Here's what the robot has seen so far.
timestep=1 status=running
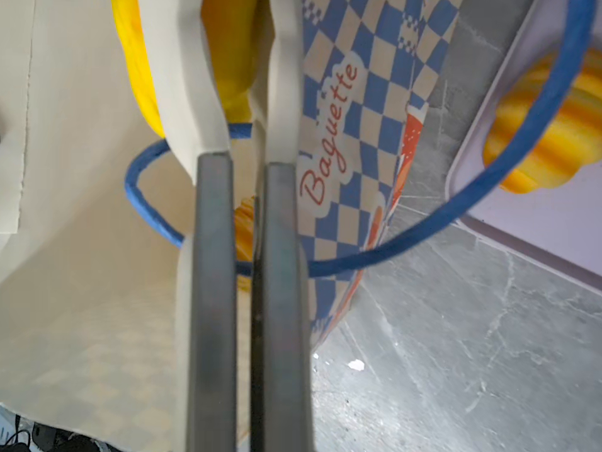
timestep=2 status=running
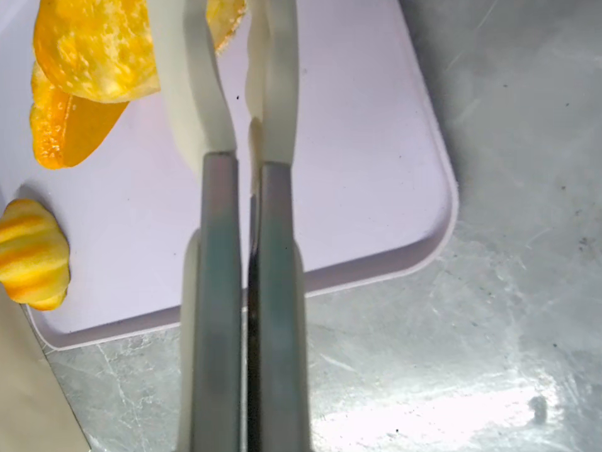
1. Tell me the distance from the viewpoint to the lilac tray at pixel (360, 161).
8.9 inches
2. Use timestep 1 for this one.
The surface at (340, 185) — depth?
5.8 inches
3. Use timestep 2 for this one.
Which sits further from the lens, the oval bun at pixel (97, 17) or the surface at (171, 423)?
the surface at (171, 423)
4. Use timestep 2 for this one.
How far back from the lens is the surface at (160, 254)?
11.7 inches
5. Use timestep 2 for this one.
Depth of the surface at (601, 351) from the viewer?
7.9 inches
